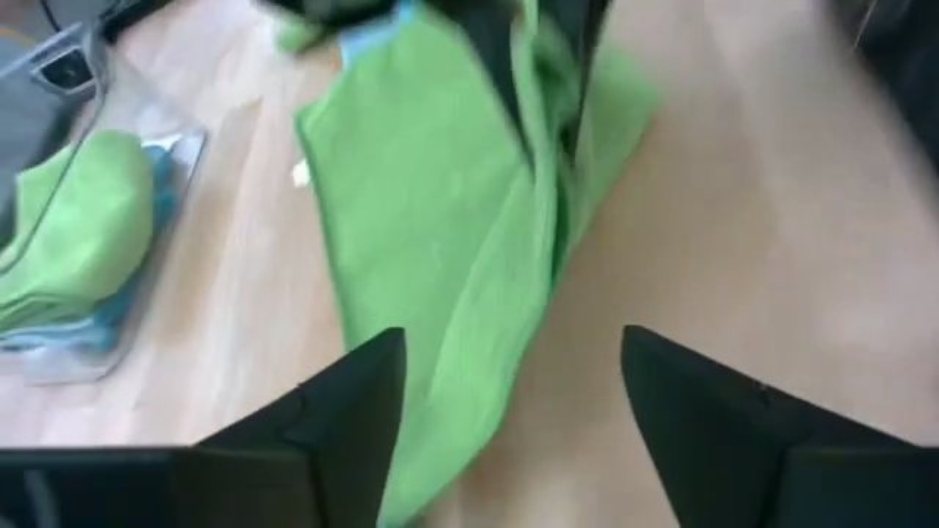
How far in the gripper's pointing direction does the green cloth at (74, 254) lie beyond the fingertips?
[1] 103 millimetres
[2] 218 millimetres
[3] 49 millimetres
[2]
Should the jaws be shifted right to match up with the green cloth at (74, 254)?
[1] No
[2] Yes
[1]
